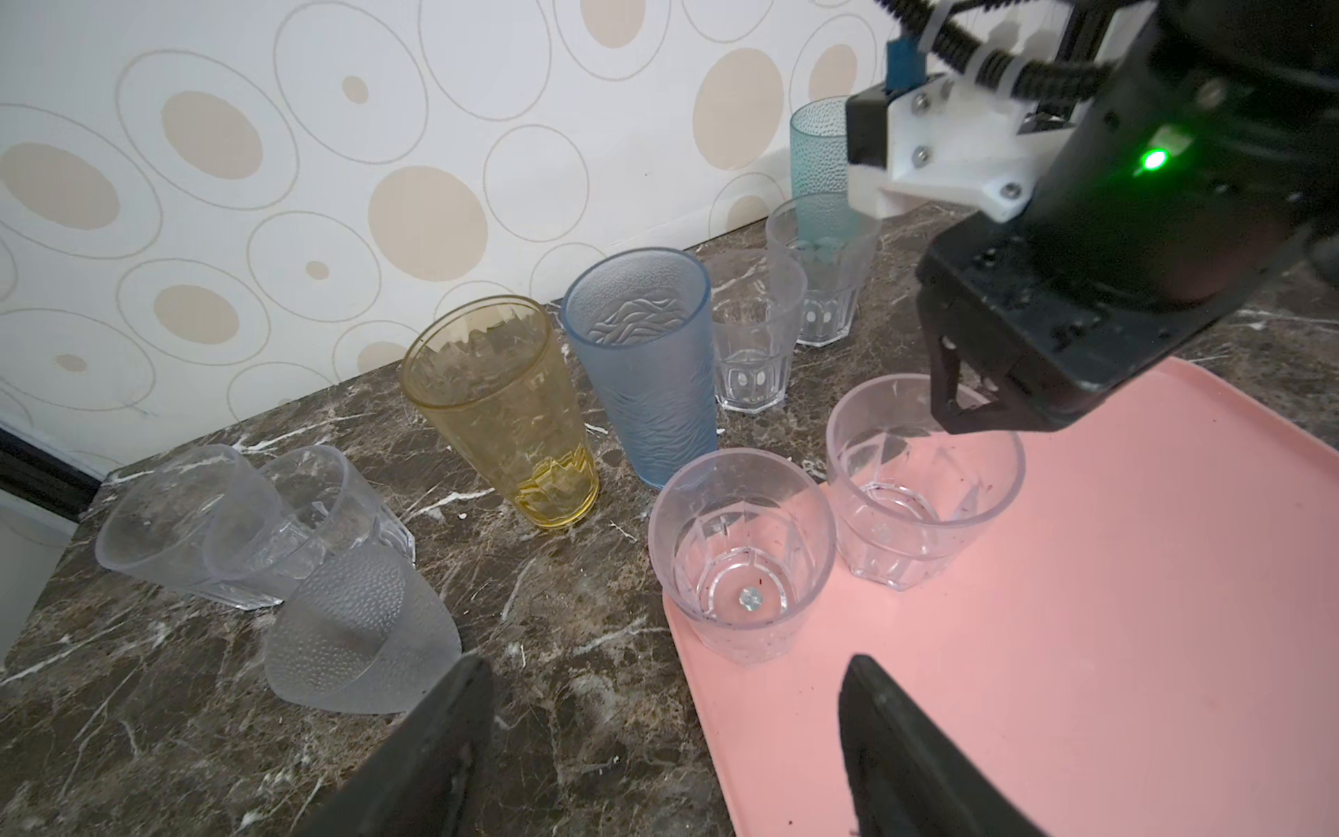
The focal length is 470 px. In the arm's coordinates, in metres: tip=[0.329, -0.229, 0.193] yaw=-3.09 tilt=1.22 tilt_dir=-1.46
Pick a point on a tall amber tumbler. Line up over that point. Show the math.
Tall amber tumbler: at (490, 402)
Spot straight below the gripper: (719, 802)
Offset right in the picture ≈ -0.092 m
Offset up in the picture ≈ 0.138 m
Picture right, in the arm's axes = (cos(yaw), sin(yaw)) = (cos(-3.09), sin(-3.09)) = (-0.999, -0.052)
Picture up, in the arm's axes = (-sin(yaw), cos(yaw)) = (0.052, -0.999)
Move = offset right · picture right + offset up · picture up = -0.092 · (-0.999, -0.052) + 0.138 · (0.052, -0.999) = (0.099, -0.133) m
Goal = tip + move = (0.329, -0.229) + (0.099, -0.133) = (0.428, -0.362) m
Distance to move = √(0.099² + (-0.133)²) = 0.166 m
Already lined up (within 0.02 m)? 0.166 ≥ 0.02, so no
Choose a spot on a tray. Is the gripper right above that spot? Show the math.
Tray: at (1118, 649)
Spot straight below the gripper: (719, 802)
Offset right in the picture ≈ 0.203 m
Offset up in the picture ≈ 0.051 m
Picture right, in the arm's axes = (cos(yaw), sin(yaw)) = (cos(-3.09), sin(-3.09)) = (-0.999, -0.052)
Picture up, in the arm's axes = (-sin(yaw), cos(yaw)) = (0.052, -0.999)
Move = offset right · picture right + offset up · picture up = 0.203 · (-0.999, -0.052) + 0.051 · (0.052, -0.999) = (-0.200, -0.062) m
Goal = tip + move = (0.329, -0.229) + (-0.200, -0.062) = (0.129, -0.291) m
Distance to move = √((-0.200)² + (-0.062)²) = 0.209 m
Lined up (within 0.02 m)? 0.209 ≥ 0.02, so no
